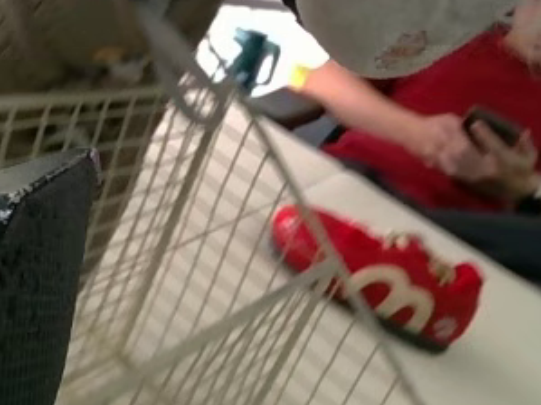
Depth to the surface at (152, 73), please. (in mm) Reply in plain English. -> Along the camera's viewing axis, the surface at (152, 73) is 222 mm out.
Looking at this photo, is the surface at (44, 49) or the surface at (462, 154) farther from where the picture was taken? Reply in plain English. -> Seen from the camera, of the surface at (44, 49) and the surface at (462, 154) the further one is the surface at (462, 154).
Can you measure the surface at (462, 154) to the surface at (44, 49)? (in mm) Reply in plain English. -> Measured in 3D, the distance from the surface at (462, 154) to the surface at (44, 49) is 838 mm.
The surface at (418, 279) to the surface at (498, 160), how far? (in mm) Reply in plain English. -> The surface at (498, 160) lies at a distance from the surface at (418, 279) of about 496 mm.
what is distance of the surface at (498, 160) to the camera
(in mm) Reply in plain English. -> The z-distance from the camera to the surface at (498, 160) is 956 mm.
